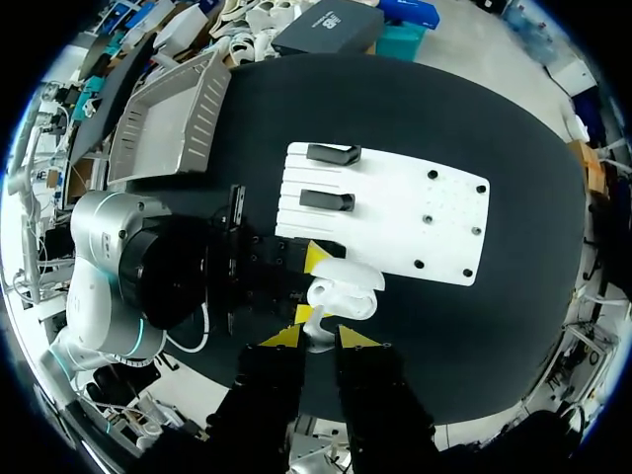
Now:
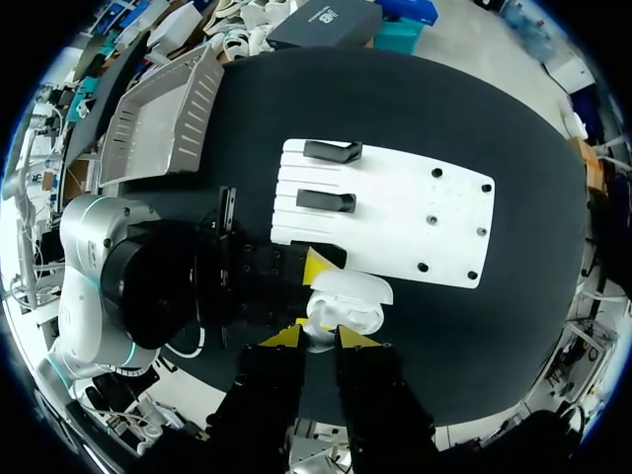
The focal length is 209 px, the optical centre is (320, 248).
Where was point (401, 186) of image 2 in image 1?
[398, 187]
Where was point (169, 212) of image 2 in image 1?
[178, 209]
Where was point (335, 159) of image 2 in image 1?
[336, 161]
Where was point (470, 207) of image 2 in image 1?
[465, 207]
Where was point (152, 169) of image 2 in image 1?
[160, 168]
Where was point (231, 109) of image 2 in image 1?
[238, 112]
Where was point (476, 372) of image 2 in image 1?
[473, 370]
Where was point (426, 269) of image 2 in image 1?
[422, 266]
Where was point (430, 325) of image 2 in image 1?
[426, 321]
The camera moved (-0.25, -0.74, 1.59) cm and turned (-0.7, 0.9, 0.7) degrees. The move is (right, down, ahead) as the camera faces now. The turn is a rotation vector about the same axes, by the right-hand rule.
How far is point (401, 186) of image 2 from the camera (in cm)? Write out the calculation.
Match in image 1: (398, 187)
Lens distortion: too large to triangulate
Estimated depth ≈ 23.3 cm
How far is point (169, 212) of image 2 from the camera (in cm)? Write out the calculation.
Match in image 1: (178, 209)
Lens distortion: too large to triangulate
Estimated depth ≈ 31.0 cm
